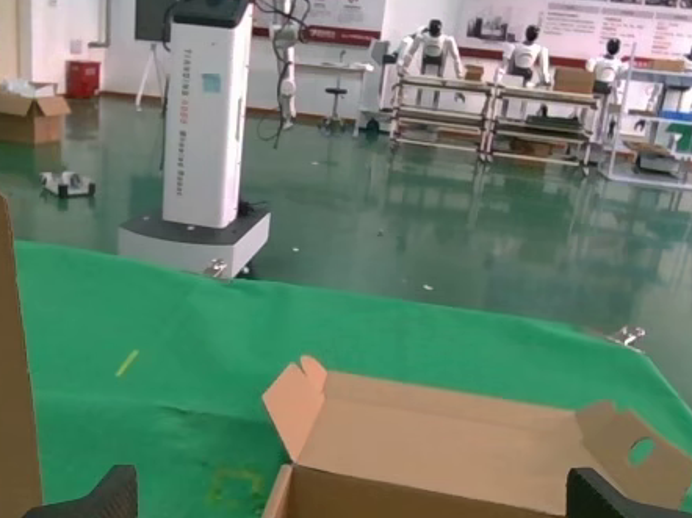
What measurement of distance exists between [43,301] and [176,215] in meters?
1.788

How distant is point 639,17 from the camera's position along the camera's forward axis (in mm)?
5831

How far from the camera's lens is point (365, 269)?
10.058 feet

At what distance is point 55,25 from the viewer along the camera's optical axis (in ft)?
19.546

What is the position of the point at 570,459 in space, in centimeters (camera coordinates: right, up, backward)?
(18.4, -16.5, -52.5)

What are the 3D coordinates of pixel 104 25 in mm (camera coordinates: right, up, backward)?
(-2712, 2615, -6568)

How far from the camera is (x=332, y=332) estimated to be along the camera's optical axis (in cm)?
70.4

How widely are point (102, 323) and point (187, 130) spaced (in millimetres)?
1810

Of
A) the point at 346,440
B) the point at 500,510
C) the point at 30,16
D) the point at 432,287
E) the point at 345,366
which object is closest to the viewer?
the point at 500,510

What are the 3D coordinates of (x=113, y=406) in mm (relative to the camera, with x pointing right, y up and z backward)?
(-201, -127, -524)

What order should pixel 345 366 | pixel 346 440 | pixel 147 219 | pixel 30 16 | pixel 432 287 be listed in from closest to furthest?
pixel 346 440
pixel 345 366
pixel 147 219
pixel 432 287
pixel 30 16

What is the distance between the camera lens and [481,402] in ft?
1.914

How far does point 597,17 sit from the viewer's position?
5878mm

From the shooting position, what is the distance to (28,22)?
566.9 centimetres

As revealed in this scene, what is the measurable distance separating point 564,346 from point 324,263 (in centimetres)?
237.1

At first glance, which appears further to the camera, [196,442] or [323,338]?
[323,338]

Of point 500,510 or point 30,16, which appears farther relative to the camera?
point 30,16

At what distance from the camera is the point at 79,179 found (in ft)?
12.487

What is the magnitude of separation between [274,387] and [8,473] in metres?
0.254

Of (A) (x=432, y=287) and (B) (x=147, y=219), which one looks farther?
(A) (x=432, y=287)

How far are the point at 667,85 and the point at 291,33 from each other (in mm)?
4043

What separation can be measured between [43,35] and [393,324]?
6.421m

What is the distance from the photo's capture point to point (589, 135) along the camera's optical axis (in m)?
5.577
